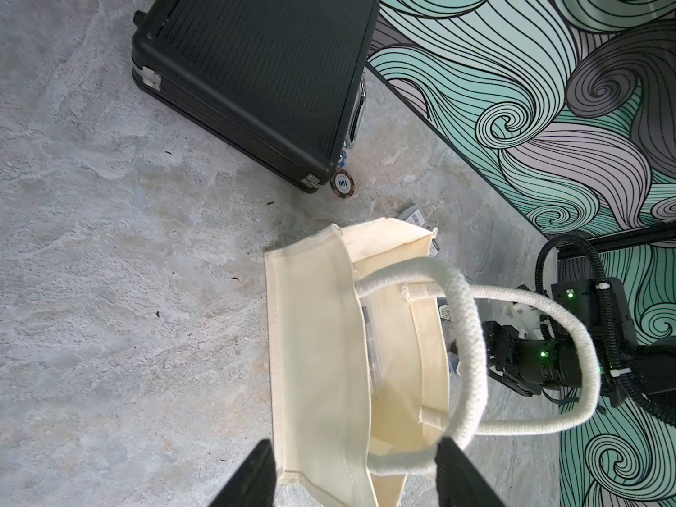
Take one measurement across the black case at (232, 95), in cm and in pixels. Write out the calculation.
Real span ≈ 23.3 cm
Edges: (153, 95), (360, 95)
Span in the image = 360 − 153 = 207 px
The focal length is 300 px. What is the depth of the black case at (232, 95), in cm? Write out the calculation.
Distance = focal length × real span ÷ span in the image = 300 × 23.3 ÷ 207 = 33.8 cm
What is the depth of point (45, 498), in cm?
22.3
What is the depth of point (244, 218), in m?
0.34
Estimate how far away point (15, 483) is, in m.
0.22
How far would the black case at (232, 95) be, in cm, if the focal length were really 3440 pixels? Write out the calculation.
Distance = focal length × real span ÷ span in the image = 3440 × 23.3 ÷ 207 = 387.2 cm
